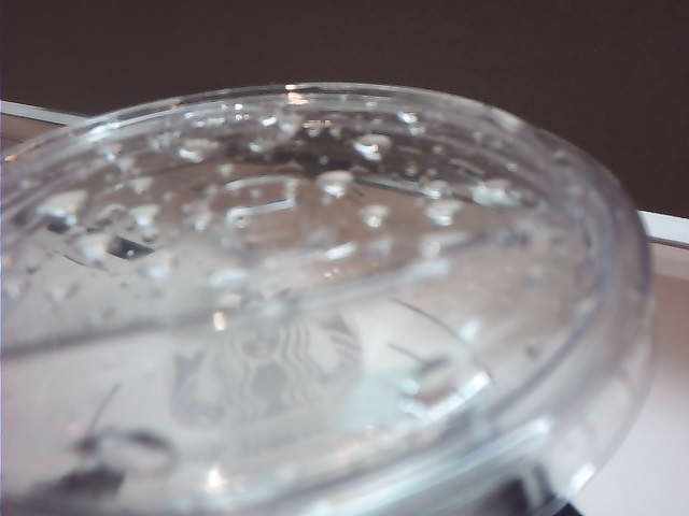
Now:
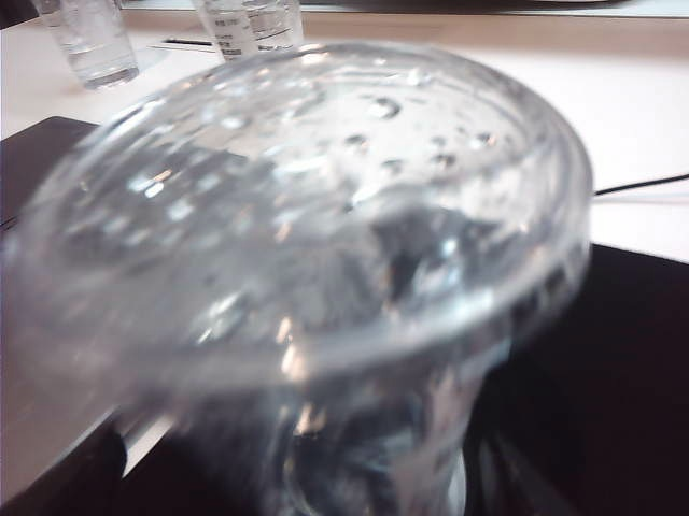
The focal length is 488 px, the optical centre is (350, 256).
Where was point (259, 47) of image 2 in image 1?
out of view
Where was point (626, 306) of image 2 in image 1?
out of view
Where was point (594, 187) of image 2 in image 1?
out of view
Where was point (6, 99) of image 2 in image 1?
out of view
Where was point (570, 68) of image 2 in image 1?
[378, 328]
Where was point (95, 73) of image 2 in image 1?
out of view
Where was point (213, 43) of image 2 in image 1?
out of view
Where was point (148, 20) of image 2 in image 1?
out of view
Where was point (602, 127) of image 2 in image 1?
out of view
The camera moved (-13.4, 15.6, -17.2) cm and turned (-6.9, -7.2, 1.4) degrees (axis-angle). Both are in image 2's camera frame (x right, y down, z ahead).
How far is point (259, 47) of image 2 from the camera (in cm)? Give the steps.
Same point in image 1: out of view, so can't triangulate
Estimated depth ≈ 36.4 cm
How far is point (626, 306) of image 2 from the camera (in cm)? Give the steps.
Same point in image 1: out of view, so can't triangulate
Estimated depth ≈ 19.9 cm
